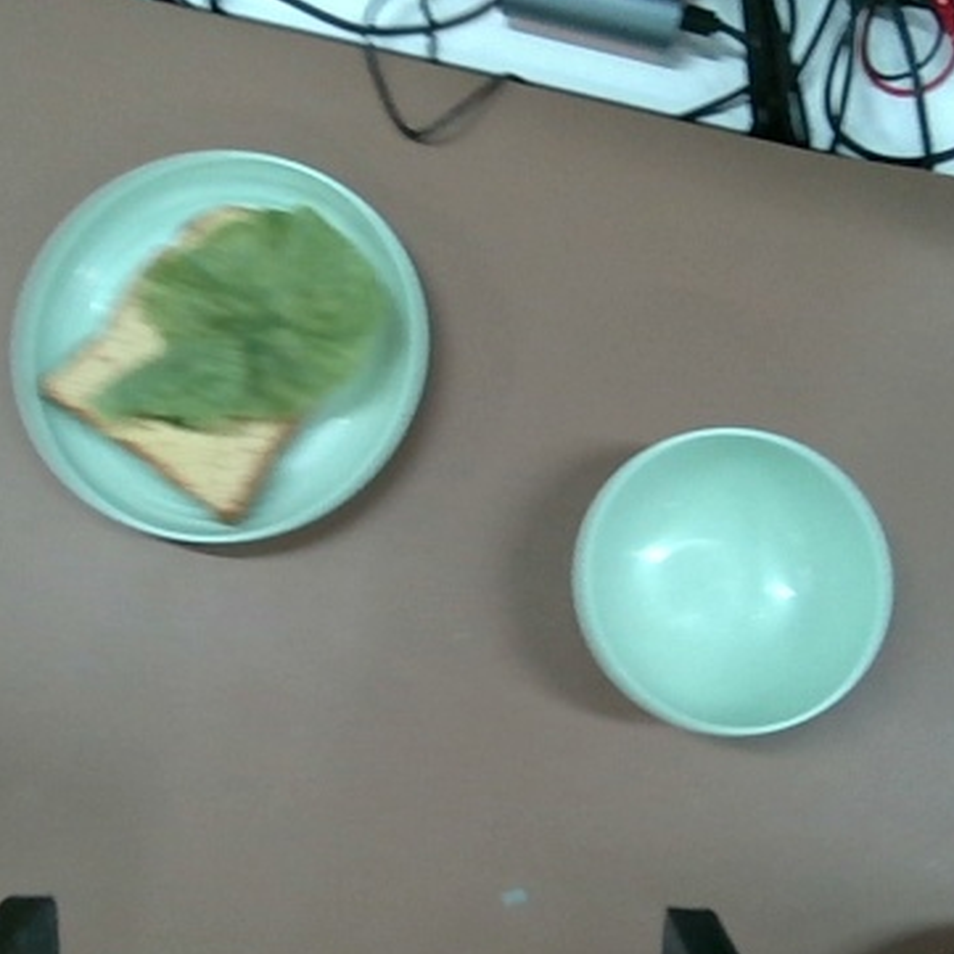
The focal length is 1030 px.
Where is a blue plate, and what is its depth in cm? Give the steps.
Location: (109, 239)
Edge pixels: (11, 346), (426, 346)
Span in pixels = 426 − 11 = 415 px
Physical span ≈ 20.1 cm
Depth = focal length × physical span / span in pixels = 1030 × 20.1 / 415 = 49.9 cm
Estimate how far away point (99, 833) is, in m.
0.489
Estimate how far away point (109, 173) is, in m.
0.534
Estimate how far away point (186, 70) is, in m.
0.540
